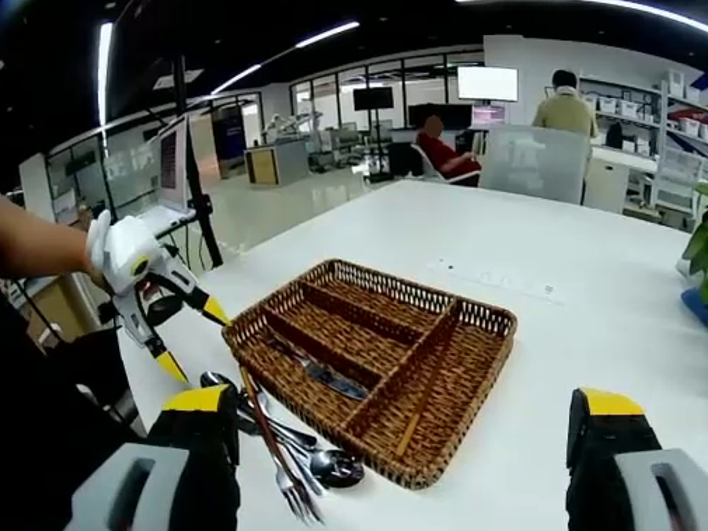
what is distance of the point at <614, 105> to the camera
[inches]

104 inches

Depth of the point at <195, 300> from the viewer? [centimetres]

33 centimetres

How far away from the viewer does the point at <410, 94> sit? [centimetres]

549 centimetres

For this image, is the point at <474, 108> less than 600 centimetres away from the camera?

yes

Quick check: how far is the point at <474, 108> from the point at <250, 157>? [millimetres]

4226 millimetres

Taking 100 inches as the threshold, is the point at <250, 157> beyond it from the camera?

yes

